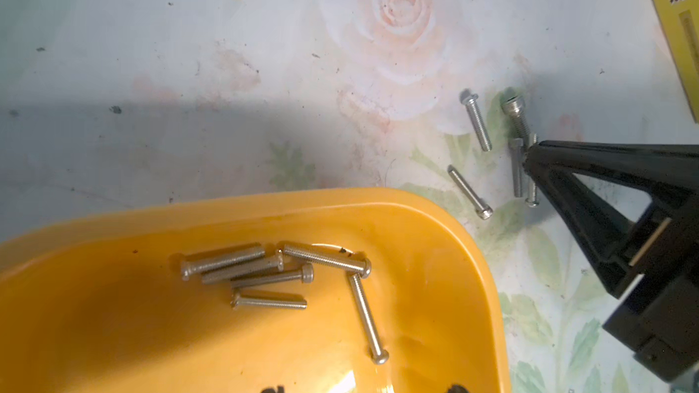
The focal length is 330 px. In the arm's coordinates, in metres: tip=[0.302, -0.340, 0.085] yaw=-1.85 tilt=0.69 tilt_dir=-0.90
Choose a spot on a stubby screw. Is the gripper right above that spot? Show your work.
Stubby screw: pixel (301, 275)
Where the gripper would land: (300, 329)
Offset right in the picture ≈ 0.000 m
Offset up in the picture ≈ 0.023 m
Picture right, in the arm's axes = (cos(yaw), sin(yaw)) = (cos(-1.85), sin(-1.85)) = (-0.276, -0.961)
Picture up, in the arm's axes = (-sin(yaw), cos(yaw)) = (0.961, -0.276)
Move = offset right × picture right + offset up × picture up = 0.000 × (-0.276, -0.961) + 0.023 × (0.961, -0.276) = (0.022, -0.006) m
Target = tip + move = (0.302, -0.340) + (0.022, -0.006) = (0.324, -0.346) m
Distance to move = √(0.022² + (-0.006)²) = 0.023 m
Lined up (within 0.02 m)? 0.023 ≥ 0.02, so no
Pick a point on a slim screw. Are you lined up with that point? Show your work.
Slim screw: pixel (255, 252)
Where the gripper would land: (300, 329)
Offset right in the picture ≈ -0.021 m
Offset up in the picture ≈ 0.033 m
Picture right, in the arm's axes = (cos(yaw), sin(yaw)) = (cos(-1.85), sin(-1.85)) = (-0.276, -0.961)
Picture up, in the arm's axes = (-sin(yaw), cos(yaw)) = (0.961, -0.276)
Move = offset right × picture right + offset up × picture up = -0.021 × (-0.276, -0.961) + 0.033 × (0.961, -0.276) = (0.038, 0.011) m
Target = tip + move = (0.302, -0.340) + (0.038, 0.011) = (0.340, -0.329) m
Distance to move = √(0.038² + 0.011²) = 0.040 m
Lined up (within 0.02 m)? 0.040 ≥ 0.02, so no
